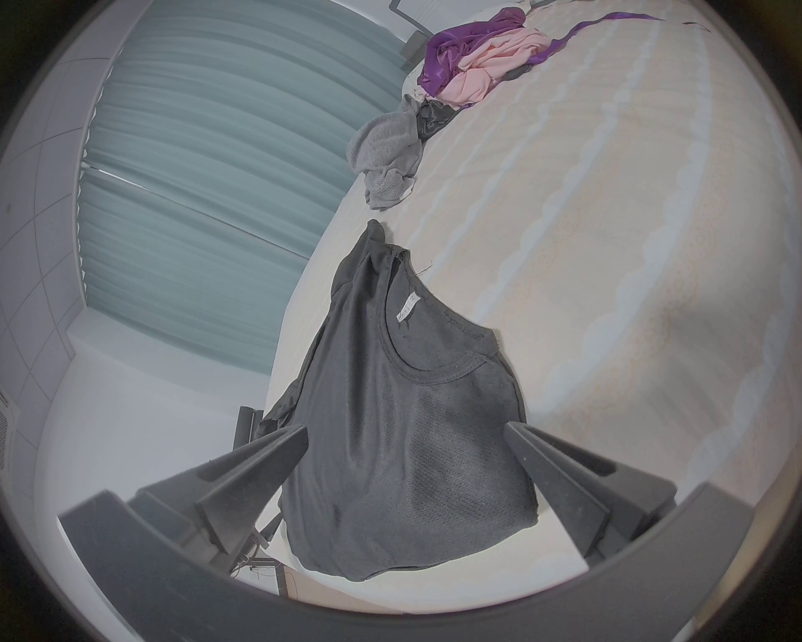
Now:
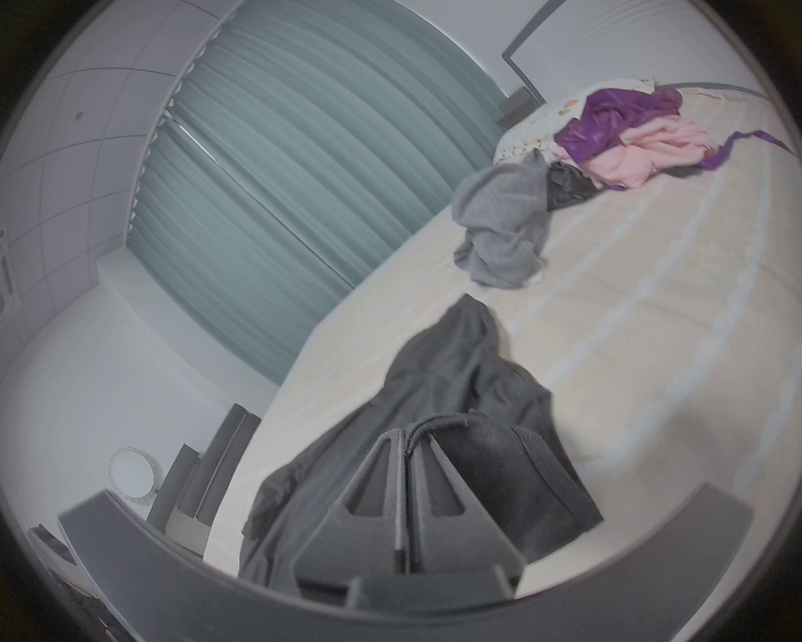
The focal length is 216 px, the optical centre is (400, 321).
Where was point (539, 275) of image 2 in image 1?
[409, 189]
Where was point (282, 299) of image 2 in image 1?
[249, 293]
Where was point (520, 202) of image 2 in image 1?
[390, 142]
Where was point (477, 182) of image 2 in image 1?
[359, 137]
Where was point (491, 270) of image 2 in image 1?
[378, 196]
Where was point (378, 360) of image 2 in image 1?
[330, 292]
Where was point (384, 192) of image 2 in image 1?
[310, 163]
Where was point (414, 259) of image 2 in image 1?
[347, 213]
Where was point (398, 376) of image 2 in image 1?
[337, 289]
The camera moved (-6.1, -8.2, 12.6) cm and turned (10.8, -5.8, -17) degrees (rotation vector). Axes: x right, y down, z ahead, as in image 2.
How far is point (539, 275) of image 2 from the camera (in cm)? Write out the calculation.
Match in image 1: (409, 189)
Lens distortion: too large to triangulate
Estimated depth ≈ 22.5 cm
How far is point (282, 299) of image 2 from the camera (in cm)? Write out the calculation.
Match in image 1: (249, 293)
Lens distortion: too large to triangulate
Estimated depth ≈ 168.9 cm
